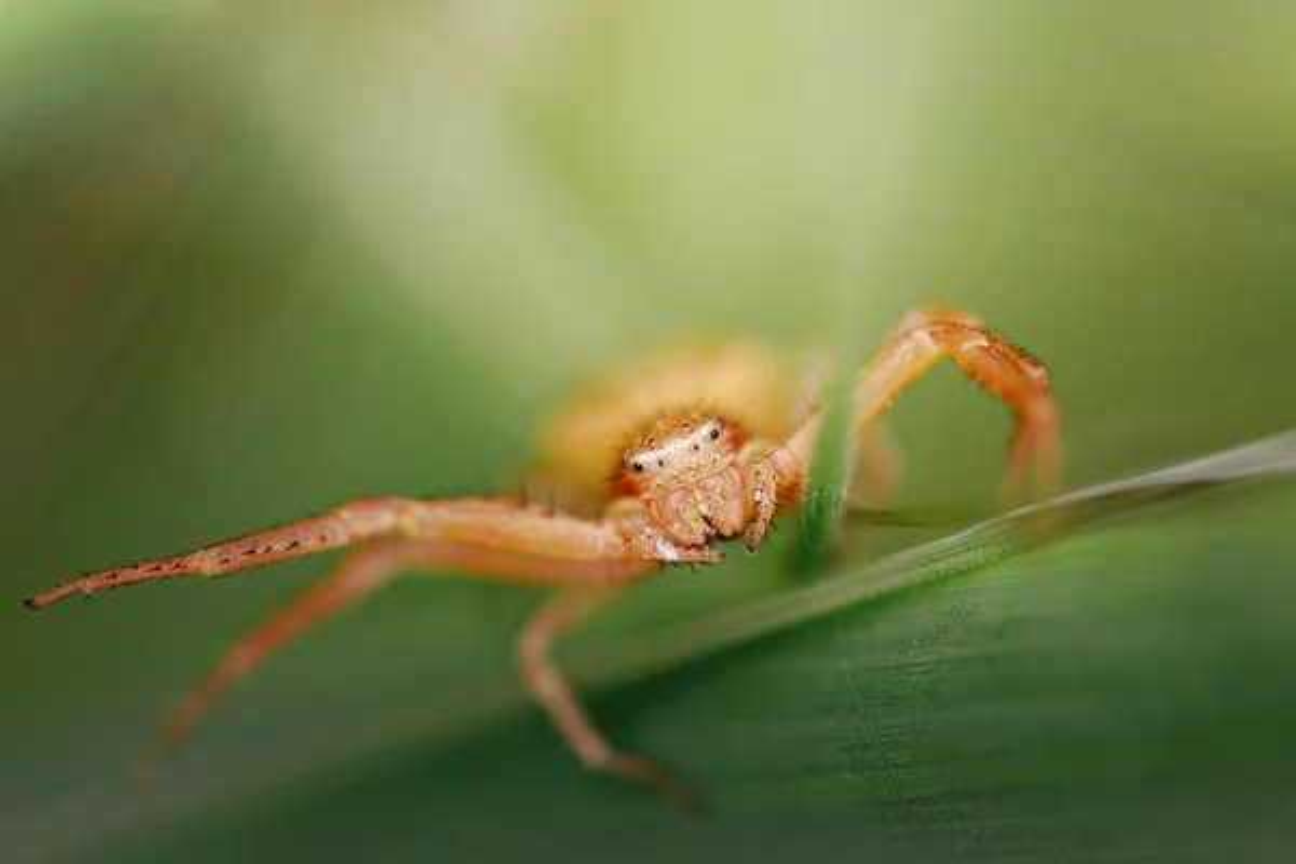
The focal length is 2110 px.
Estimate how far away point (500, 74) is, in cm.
3.4
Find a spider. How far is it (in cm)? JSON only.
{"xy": [631, 523], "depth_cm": 2.9}
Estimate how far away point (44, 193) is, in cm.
2.9
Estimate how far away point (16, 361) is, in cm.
2.9
